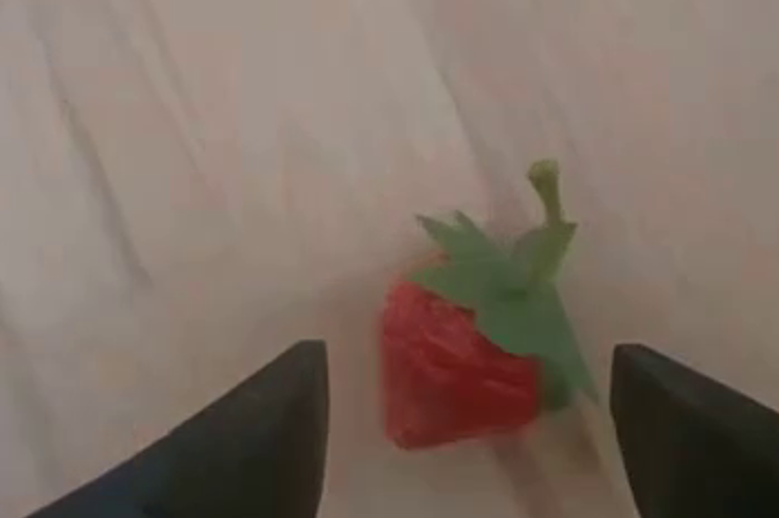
1. how far away is the strawberry at [481, 362] from the camera in this shot
[m] Tell me briefly.
About 0.111 metres from the camera.
